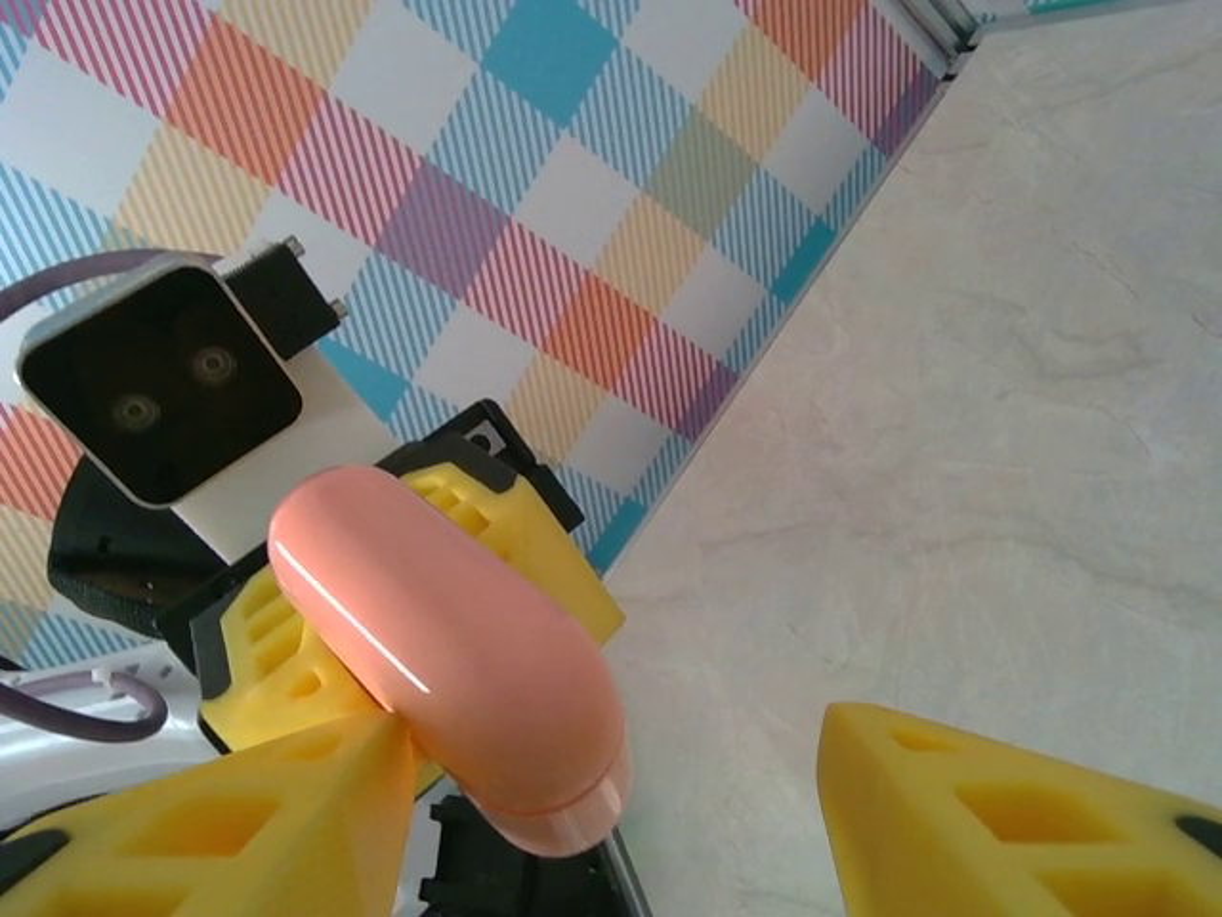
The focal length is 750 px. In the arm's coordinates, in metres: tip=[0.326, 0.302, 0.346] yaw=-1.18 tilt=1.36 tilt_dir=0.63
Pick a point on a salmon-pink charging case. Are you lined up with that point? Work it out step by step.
Salmon-pink charging case: at (503, 686)
Going straight down, the gripper lands at: (614, 744)
Error right in the picture ≈ 0.003 m
Error up in the picture ≈ 0.000 m
Picture right, in the arm's axes = (cos(yaw), sin(yaw)) = (cos(-1.18), sin(-1.18)) = (0.381, -0.925)
Picture up, in the arm's axes = (-sin(yaw), cos(yaw)) = (0.925, 0.381)
Move = error right × picture right + error up × picture up = 0.003 × (0.381, -0.925) + 0.000 × (0.925, 0.381) = (0.001, -0.003) m
Target = tip + move = (0.326, 0.302) + (0.001, -0.003) = (0.327, 0.299) m
Length of the move = √(0.001² + (-0.003)²) = 0.003 m
Lined up (within 0.02 m)? 0.003 < 0.02, so yes
